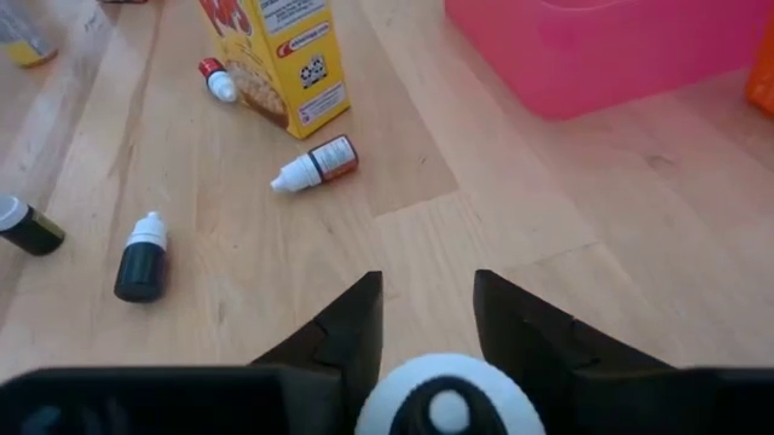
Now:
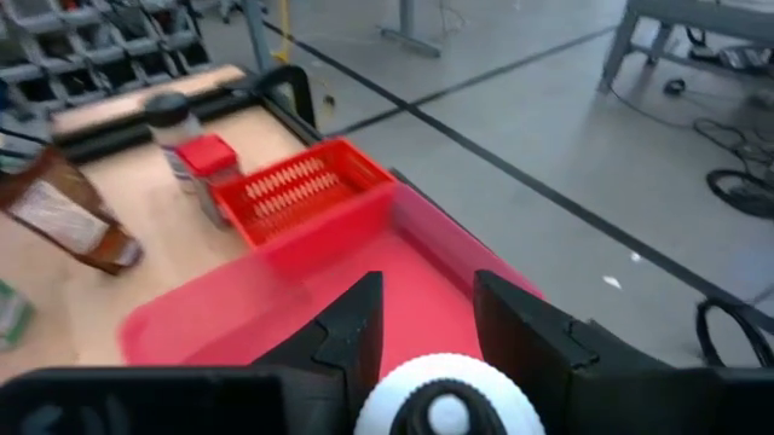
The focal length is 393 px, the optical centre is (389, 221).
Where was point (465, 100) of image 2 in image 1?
out of view
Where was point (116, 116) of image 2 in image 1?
out of view
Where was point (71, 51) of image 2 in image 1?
out of view
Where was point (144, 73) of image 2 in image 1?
out of view
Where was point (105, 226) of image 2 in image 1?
out of view
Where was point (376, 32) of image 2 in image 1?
out of view
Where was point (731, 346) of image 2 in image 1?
out of view
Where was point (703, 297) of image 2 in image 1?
out of view
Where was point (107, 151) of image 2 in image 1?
out of view
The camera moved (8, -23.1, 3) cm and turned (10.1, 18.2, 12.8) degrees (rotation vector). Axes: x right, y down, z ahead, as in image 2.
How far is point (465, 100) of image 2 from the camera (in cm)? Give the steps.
Same point in image 1: out of view, so can't triangulate
Depth ~ 236.7 cm
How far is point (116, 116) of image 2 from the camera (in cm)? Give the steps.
Same point in image 1: out of view, so can't triangulate
Depth ~ 57.1 cm
